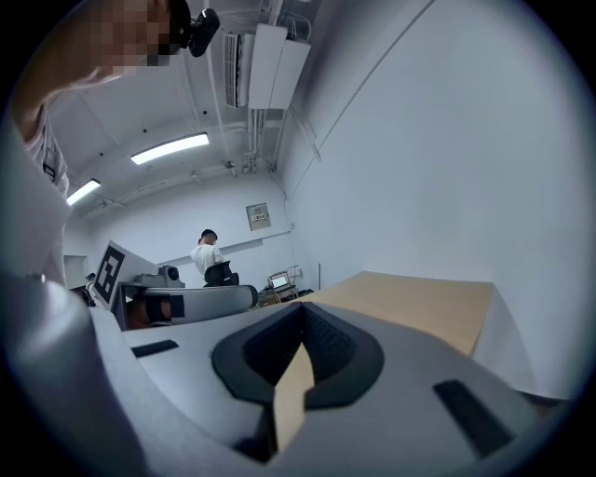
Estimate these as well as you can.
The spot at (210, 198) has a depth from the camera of 8.6 ft.
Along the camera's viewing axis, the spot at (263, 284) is 9.4 ft out.
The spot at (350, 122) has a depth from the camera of 2.9 ft.
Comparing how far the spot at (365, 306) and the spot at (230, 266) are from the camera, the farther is the spot at (230, 266).
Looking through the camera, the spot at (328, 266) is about 6.2 ft away.
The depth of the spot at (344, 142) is 3.3 ft.
